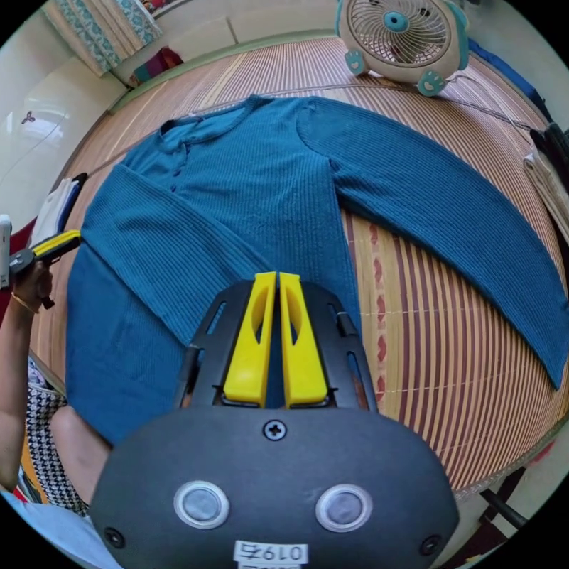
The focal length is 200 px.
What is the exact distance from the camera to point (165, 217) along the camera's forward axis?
0.934 ft

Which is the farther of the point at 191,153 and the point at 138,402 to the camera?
the point at 191,153

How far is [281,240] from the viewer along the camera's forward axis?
236 millimetres

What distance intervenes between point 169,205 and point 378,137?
35.8 cm

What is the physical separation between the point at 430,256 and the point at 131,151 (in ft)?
2.39

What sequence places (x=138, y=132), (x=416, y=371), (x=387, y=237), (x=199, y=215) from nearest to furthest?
(x=416, y=371)
(x=387, y=237)
(x=199, y=215)
(x=138, y=132)

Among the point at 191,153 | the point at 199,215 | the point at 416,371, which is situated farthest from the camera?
the point at 191,153

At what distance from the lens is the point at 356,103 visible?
0.28 meters

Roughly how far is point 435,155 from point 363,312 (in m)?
0.26

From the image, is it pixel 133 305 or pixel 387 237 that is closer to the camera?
pixel 387 237

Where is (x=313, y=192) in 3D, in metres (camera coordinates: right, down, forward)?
(0.034, -0.105, 0.215)

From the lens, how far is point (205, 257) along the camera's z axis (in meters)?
0.25

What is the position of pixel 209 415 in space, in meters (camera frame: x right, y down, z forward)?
(-0.021, 0.037, 0.047)

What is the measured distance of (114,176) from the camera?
0.36 metres

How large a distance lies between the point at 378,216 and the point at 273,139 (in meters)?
0.23

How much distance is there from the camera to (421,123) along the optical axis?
24.3 cm

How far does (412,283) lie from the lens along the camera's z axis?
19.4cm

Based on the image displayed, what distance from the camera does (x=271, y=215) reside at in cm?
24.7

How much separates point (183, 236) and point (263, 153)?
18.6cm

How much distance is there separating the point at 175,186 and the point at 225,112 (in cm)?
23.5

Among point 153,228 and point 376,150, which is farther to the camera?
point 153,228

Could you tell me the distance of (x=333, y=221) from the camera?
0.670ft

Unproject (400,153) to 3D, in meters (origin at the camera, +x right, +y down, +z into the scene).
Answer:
(0.172, -0.189, 0.226)
